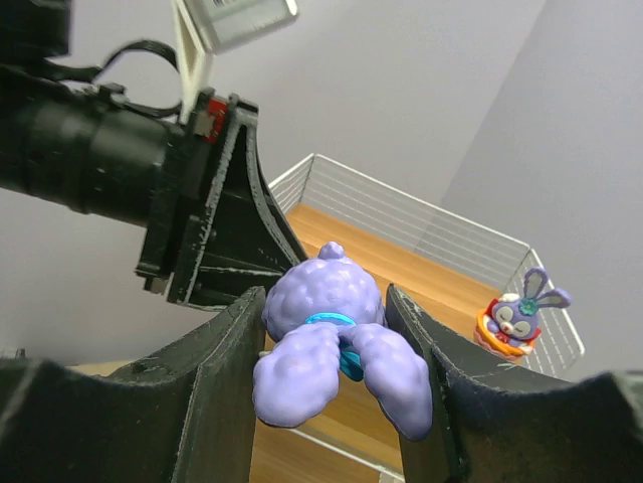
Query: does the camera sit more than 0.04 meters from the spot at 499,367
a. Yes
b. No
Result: a
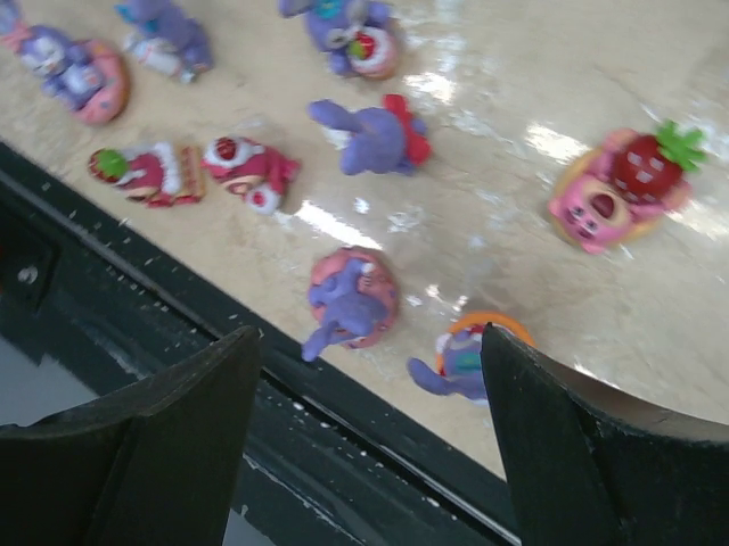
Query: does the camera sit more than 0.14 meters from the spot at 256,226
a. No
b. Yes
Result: b
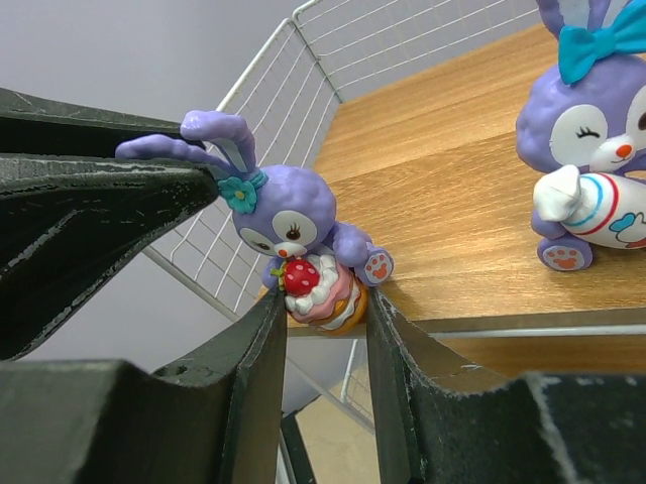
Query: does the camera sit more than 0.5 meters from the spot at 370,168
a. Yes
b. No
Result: b
